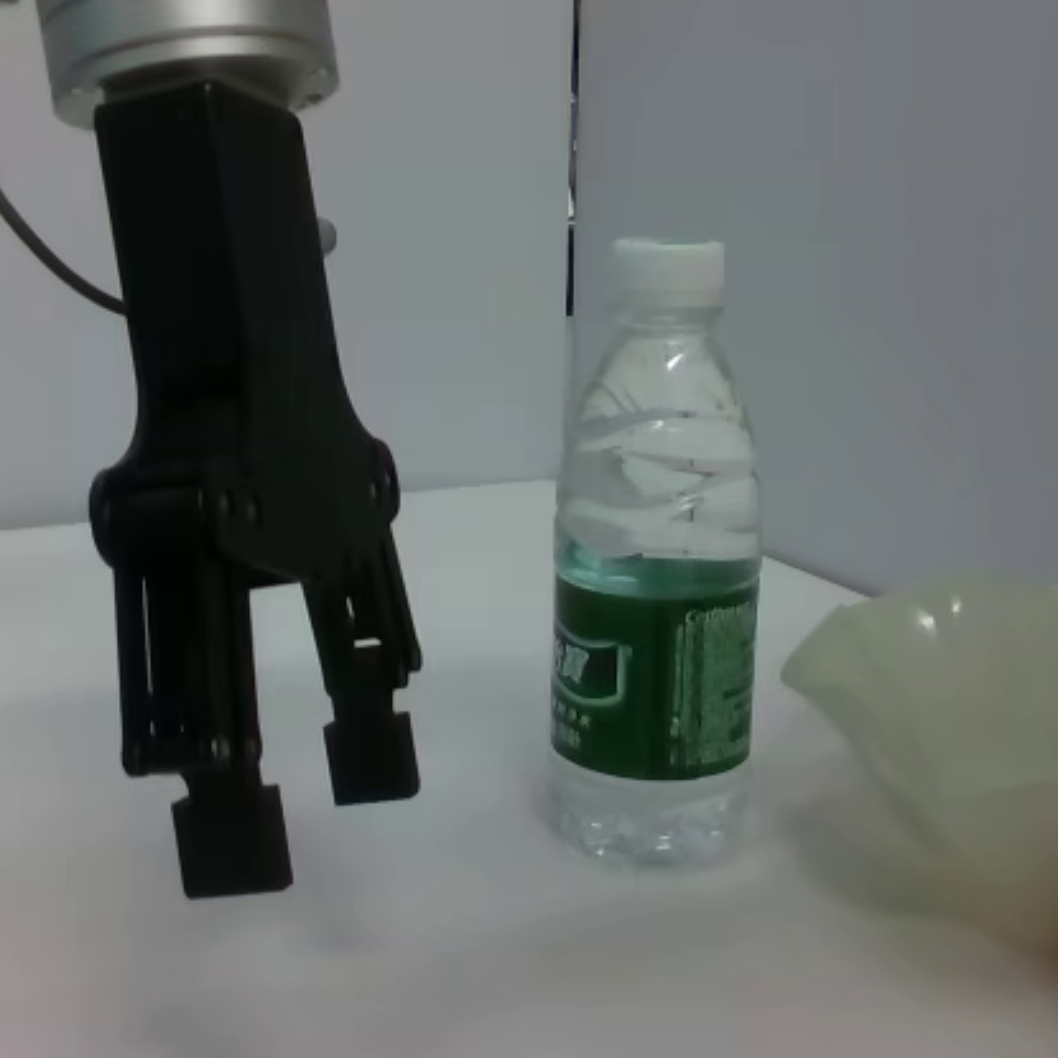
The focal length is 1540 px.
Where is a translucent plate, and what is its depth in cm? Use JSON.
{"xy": [970, 689], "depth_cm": 51.1}
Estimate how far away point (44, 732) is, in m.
0.540
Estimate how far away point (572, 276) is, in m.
0.930
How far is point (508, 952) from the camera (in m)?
0.399
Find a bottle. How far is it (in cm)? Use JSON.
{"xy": [659, 483], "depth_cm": 41.8}
